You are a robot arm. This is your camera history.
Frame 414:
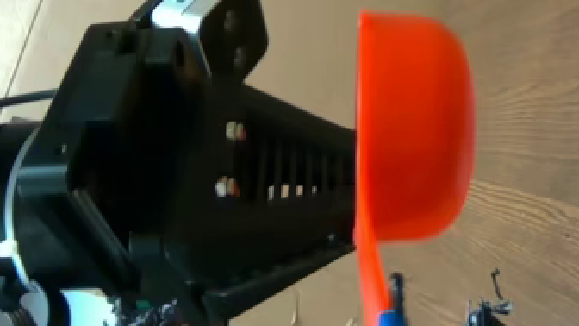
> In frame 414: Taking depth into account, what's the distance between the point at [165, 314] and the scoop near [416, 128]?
Around 63 mm.
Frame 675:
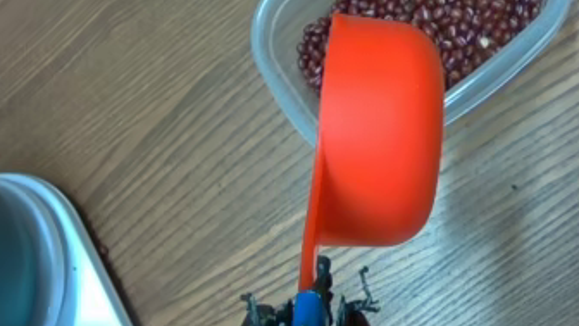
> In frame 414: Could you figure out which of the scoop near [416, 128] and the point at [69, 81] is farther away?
The more distant is the point at [69, 81].
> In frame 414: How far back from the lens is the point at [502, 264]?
It's roughly 573 mm from the lens.
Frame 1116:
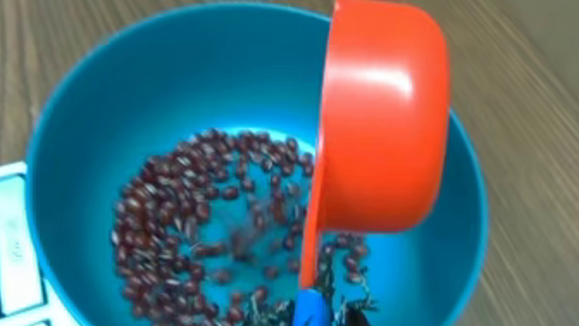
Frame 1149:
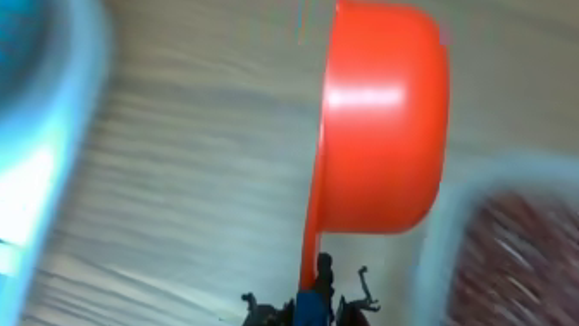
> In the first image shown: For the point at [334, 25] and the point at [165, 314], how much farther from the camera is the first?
Estimated 865 mm.
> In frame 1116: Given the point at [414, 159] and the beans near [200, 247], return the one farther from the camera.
The beans near [200, 247].
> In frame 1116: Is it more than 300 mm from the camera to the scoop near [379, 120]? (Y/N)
N
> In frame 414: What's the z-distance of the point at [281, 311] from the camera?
Roughly 1023 mm.
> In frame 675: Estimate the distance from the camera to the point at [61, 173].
Close to 434 mm.
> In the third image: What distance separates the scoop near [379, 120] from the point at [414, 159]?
Best guess: 12 mm.
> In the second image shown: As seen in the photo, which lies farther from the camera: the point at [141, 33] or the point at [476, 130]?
I think the point at [141, 33].
